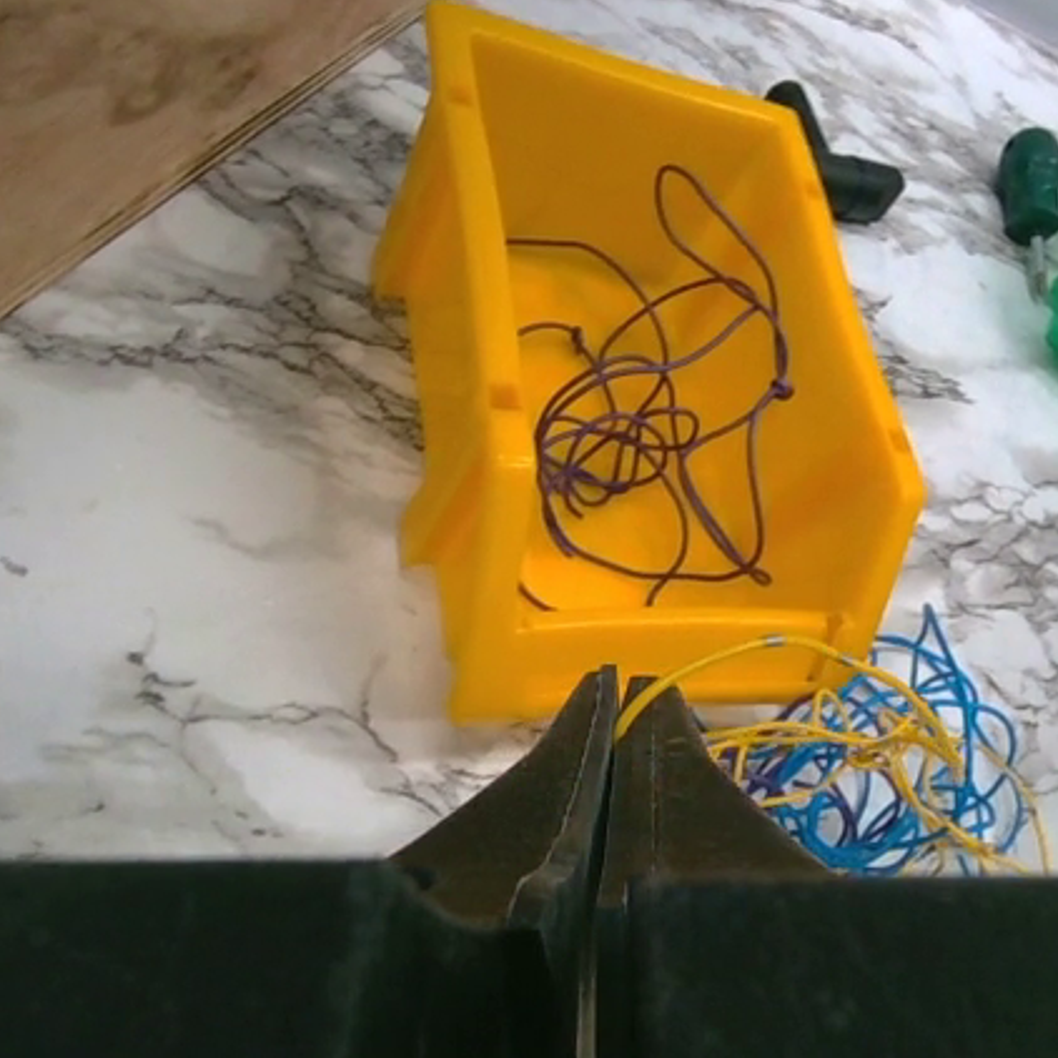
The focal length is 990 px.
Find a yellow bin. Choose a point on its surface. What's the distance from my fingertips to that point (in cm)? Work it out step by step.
Where the fingertips would meet: at (631, 702), depth ≈ 14.9 cm
Yellow bin: at (547, 139), depth ≈ 28.7 cm
Ahead = object depth − fingertip depth = 28.7 − 14.9 = 13.8 cm
Right of the fingertips ≈ -3.1 cm
Down from the fingertips ≈ -14.8 cm
Total distance = √(ahead² + right² + down²) = √(13.8² + (-3.1)² + (-14.8)²) = 20.5 cm
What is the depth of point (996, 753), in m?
0.344
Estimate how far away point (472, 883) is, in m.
0.074
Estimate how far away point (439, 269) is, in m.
0.260
